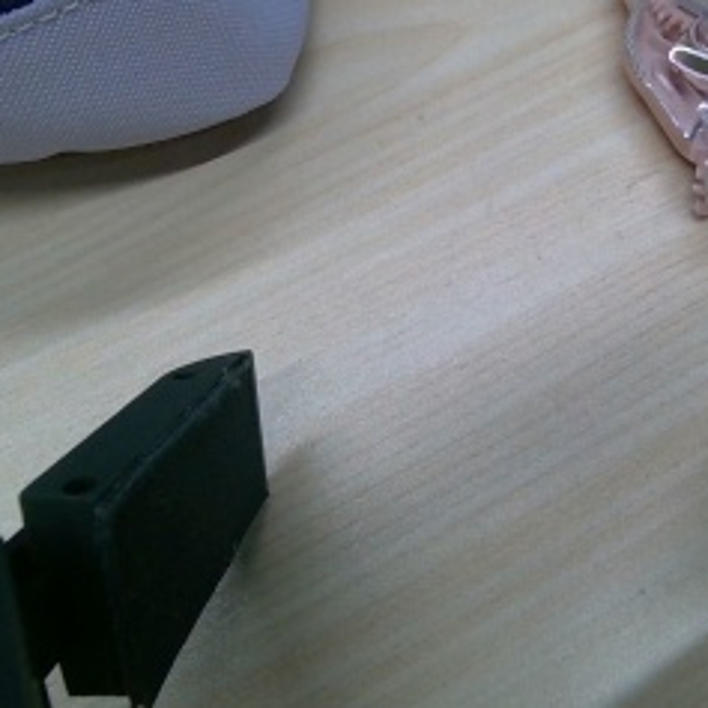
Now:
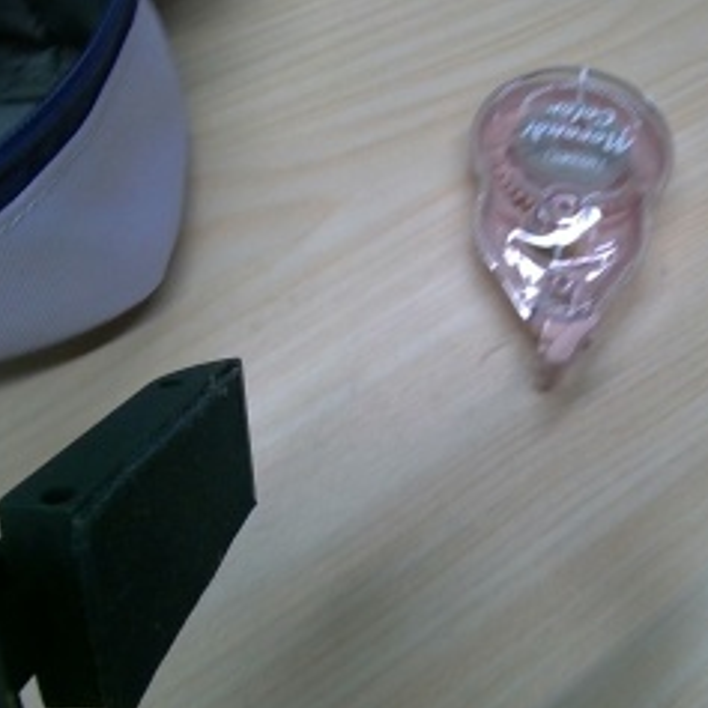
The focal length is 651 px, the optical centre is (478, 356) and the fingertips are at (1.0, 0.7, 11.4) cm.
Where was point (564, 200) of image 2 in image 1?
out of view
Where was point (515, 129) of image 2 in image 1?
out of view
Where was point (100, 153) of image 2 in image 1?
out of view
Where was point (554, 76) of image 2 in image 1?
out of view
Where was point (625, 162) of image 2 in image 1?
out of view
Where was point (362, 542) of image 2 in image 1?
[499, 356]
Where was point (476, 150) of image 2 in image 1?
out of view
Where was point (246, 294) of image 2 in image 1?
[372, 111]
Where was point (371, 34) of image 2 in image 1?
out of view
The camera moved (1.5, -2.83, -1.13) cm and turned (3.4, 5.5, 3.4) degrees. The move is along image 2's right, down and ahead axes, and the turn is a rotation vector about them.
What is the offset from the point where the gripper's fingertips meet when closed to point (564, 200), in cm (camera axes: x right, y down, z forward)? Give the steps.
Same point in image 1: out of view, so can't triangulate
Depth ≈ 15.6 cm
Right of the camera = (x - centre x) * depth / focal length = (564 - 478) * 15.6 / 651 = 2.1 cm
Down from the camera = (y - centre y) * depth / focal length = (200 - 356) * 15.6 / 651 = -3.7 cm
Offset = (right, down, depth) - fingertips = (2.1, -3.7, 15.6) - (1.0, 0.7, 11.4) = (1.1, -4.4, 4.2) cm
If I closed now, would that point be between the fingertips? no
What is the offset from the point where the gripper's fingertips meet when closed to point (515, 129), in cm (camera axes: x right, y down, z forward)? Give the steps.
Same point in image 1: out of view, so can't triangulate
Depth ≈ 16.6 cm
Right of the camera = (x - centre x) * depth / focal length = (515 - 478) * 16.6 / 651 = 0.9 cm
Down from the camera = (y - centre y) * depth / focal length = (129 - 356) * 16.6 / 651 = -5.8 cm
Offset = (right, down, depth) - fingertips = (0.9, -5.8, 16.6) - (1.0, 0.7, 11.4) = (-0.1, -6.5, 5.2) cm
If I closed now, would that point be between the fingertips? no
